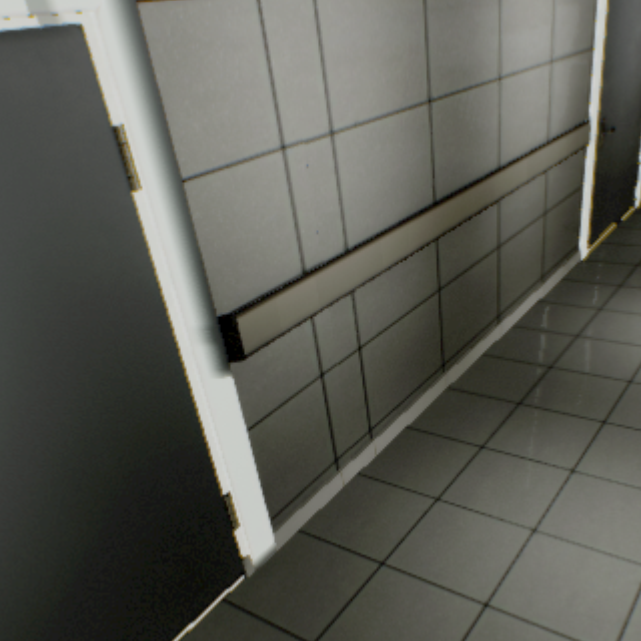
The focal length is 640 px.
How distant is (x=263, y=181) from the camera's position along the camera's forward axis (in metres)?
2.56

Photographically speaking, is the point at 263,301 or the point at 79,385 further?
the point at 263,301

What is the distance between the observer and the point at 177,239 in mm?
2242

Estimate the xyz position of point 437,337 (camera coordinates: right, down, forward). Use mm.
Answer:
(709, 123, 3847)

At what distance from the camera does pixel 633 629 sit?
2134 mm

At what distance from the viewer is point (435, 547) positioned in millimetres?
2701

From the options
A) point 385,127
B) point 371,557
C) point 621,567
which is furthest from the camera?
point 385,127

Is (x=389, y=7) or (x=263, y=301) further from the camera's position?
(x=389, y=7)

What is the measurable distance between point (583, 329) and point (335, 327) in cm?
231

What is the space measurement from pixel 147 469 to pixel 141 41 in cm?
131

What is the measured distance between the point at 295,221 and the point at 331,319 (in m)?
0.50

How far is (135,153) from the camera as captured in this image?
6.87 ft

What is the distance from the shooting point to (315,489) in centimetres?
306

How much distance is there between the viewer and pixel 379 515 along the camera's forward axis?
2.97 metres

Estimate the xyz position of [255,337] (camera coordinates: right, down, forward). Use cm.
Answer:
(-24, 9, 254)

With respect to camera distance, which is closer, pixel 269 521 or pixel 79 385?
pixel 79 385

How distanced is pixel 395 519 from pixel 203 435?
1064 mm

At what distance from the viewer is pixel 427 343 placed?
3.76 m

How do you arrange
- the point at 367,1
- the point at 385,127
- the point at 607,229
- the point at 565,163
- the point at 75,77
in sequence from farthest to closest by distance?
1. the point at 607,229
2. the point at 565,163
3. the point at 385,127
4. the point at 367,1
5. the point at 75,77

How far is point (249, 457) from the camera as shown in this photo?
263 cm

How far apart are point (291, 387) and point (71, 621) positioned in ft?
4.13

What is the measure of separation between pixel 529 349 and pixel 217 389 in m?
2.61

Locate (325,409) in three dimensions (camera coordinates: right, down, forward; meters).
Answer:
(0.03, 0.44, 3.05)
